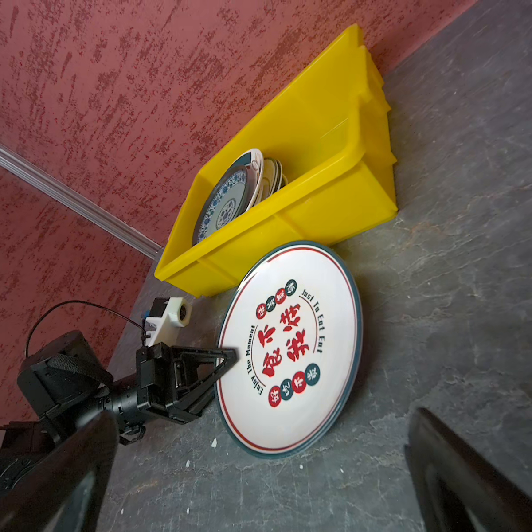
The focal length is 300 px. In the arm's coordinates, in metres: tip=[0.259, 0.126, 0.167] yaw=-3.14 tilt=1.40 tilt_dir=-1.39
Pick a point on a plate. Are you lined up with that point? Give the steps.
Plate: pixel (294, 320)
Spot straight below the gripper: (455, 511)
Gap right in the image ≈ -0.082 m
Gap up in the image ≈ 0.161 m
Image right, in the arm's axes = (cos(yaw), sin(yaw)) = (cos(-3.14), sin(-3.14)) = (-1.000, -0.002)
Image up, in the arm's axes = (-sin(yaw), cos(yaw)) = (0.002, -1.000)
Move = gap right × image right + gap up × image up = -0.082 × (-1.000, -0.002) + 0.161 × (0.002, -1.000) = (0.082, -0.161) m
New position = tip + move = (0.259, 0.126) + (0.082, -0.161) = (0.341, -0.035) m
Distance to move = √(0.082² + (-0.161)²) = 0.181 m
Lined up (within 0.02 m)? 0.181 ≥ 0.02, so no
